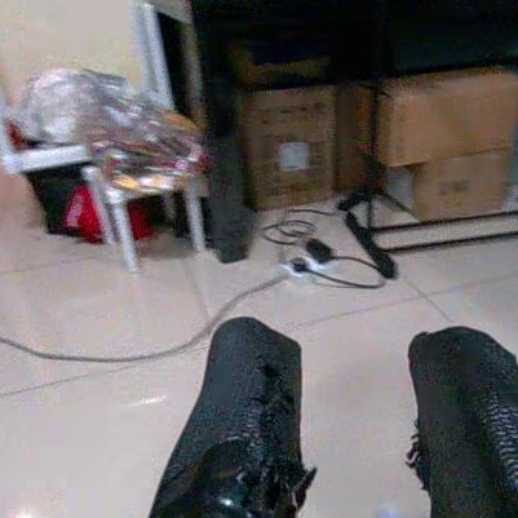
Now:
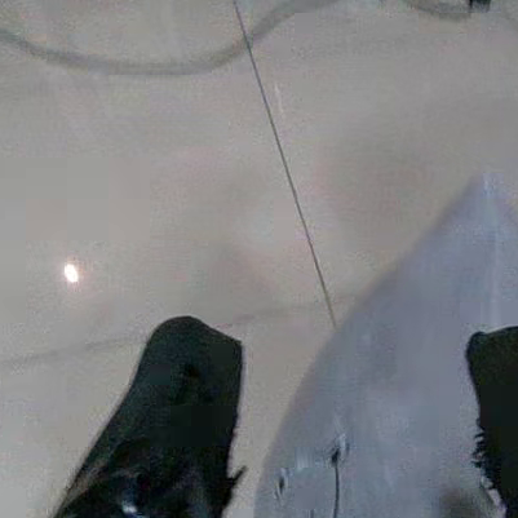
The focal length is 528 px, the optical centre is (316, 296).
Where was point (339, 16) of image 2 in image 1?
[283, 297]
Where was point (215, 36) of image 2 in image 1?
[185, 324]
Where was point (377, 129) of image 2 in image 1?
[325, 391]
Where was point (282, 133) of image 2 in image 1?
hidden
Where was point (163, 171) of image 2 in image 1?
[148, 450]
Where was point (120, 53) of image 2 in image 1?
[107, 347]
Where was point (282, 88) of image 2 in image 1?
hidden
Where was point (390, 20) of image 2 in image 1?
[324, 296]
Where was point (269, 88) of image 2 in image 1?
hidden
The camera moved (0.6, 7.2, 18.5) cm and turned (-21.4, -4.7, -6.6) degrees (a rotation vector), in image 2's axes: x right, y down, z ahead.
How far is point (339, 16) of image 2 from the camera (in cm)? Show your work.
Same point in image 1: (283, 297)
Lens distortion: small
Without the rotation = (283, 297) rotated by (21.4, 4.7, 6.6) degrees = (338, 89)
Parallax in y = 89 - 16 = 73 px
Pixels from centre = 89 - 296 = -207 px
Depth = (focal length * move down - pixels from centre * move ahead) / parallax = (528 * 7.2 - (-207) * 18.5) / 73 = (3801.6 - (-3829.5)) / 73 = 7631.1 / 73 = 104.5 cm
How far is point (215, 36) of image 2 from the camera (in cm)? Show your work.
Same point in image 1: (185, 324)
Lens distortion: small
Without the rotation = (185, 324) rotated by (21.4, 4.7, 6.6) degrees = (234, 109)
Parallax in y = 109 - 36 = 73 px
Pixels from centre = 109 - 296 = -187 px
Depth = (focal length * move down - pixels from centre * move ahead) / parallax = (528 * 7.2 - (-187) * 18.5) / 73 = (3801.6 - (-3459.5)) / 73 = 7261.1 / 73 = 99.5 cm
